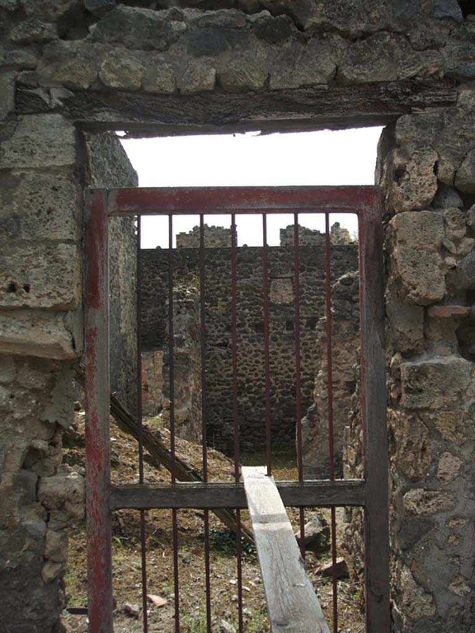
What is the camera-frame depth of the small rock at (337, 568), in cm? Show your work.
Edges: (318, 571), (349, 572)
Physical size across the line of sight ≈ 21.8 cm
Size in the image = √((349 - 318)² + (572 - 571)²) = 31 px
Focal length ≈ 570 px
Depth = focal length · physical size / size in the image = 570 · 21.8 / 31 = 400.8 cm
